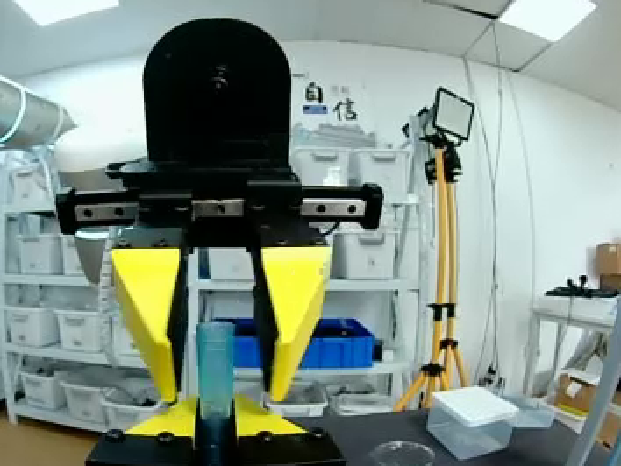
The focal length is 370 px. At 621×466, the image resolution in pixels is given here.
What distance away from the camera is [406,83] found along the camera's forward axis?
2512 millimetres

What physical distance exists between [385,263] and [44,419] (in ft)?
6.847

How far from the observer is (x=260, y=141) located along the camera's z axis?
16.7 cm

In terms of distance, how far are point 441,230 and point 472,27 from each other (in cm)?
162.2

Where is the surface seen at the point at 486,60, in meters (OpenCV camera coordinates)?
(1.540, -1.410, 2.586)

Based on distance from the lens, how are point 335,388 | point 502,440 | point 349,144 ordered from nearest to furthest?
point 502,440
point 335,388
point 349,144

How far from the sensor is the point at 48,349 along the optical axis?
155.4 centimetres

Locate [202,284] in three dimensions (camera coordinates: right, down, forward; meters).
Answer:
(-0.508, 0.245, 1.690)

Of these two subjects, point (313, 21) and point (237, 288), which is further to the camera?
point (313, 21)

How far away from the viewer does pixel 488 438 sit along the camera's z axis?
0.439 m

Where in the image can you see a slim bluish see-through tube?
(214, 363)

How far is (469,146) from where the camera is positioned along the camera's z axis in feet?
8.273

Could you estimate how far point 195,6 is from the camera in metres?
1.945

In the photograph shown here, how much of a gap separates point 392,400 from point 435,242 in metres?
0.879

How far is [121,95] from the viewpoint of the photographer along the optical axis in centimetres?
227.7

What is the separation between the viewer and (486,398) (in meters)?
0.512

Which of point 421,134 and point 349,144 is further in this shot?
point 349,144

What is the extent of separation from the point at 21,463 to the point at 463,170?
10.620 ft
